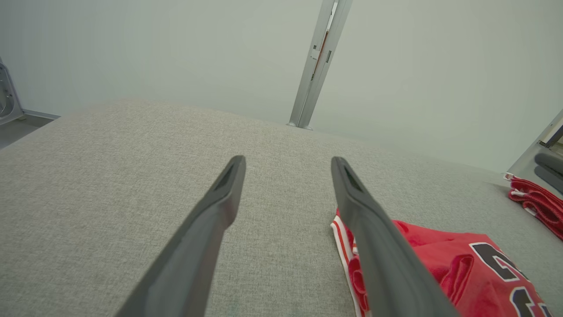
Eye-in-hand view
Seen from the camera, pixel (491, 86) lies at a depth of 71.4 cm.
The depth of pixel (400, 139) exceeds that of pixel (338, 300) by 63.8 cm.
The 3D distance between pixel (491, 86) and pixel (400, 139) comes to 34.3 cm.
Relative to the camera, pixel (477, 148) is deeper than pixel (458, 216) by 53.6 cm.
The range from the camera to pixel (257, 16) is 59.9 cm.
The scene depth at pixel (200, 123) is 36.7 cm.
